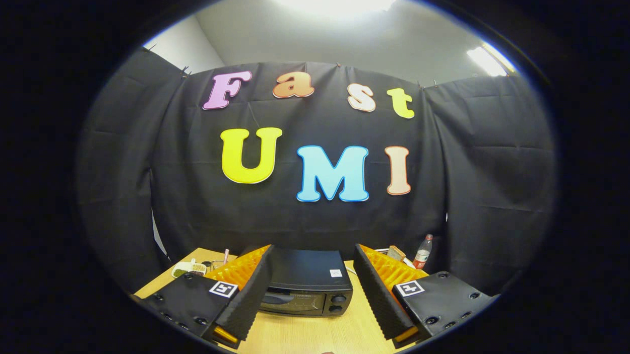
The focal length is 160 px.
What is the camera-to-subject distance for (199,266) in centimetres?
42.6

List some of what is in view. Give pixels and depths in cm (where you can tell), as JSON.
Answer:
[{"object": "small pale sticker", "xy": [335, 272]}, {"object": "toaster oven", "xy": [308, 281], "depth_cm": 31.4}, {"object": "square black-and-white marker", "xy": [223, 288]}, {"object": "plain grey wall", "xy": [343, 42]}, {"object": "upright clear bottle", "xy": [423, 252]}, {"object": "light wooden table", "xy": [313, 334]}]

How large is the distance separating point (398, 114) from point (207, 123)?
44.42 inches

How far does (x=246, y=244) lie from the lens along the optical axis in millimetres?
725

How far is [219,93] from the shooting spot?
0.741 metres

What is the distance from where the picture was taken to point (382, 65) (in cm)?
86.1

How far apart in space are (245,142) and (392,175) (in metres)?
0.798

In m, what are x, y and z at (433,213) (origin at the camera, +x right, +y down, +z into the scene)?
(0.705, 0.248, 0.749)

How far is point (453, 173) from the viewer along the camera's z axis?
0.669 metres

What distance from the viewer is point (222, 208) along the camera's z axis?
725 millimetres

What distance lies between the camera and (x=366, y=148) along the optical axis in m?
0.810

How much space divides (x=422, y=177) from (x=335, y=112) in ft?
2.125

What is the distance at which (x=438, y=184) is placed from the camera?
29.29 inches

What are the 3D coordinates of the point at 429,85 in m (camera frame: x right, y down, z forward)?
(0.885, -0.826, 0.804)

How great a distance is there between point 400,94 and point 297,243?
1205mm
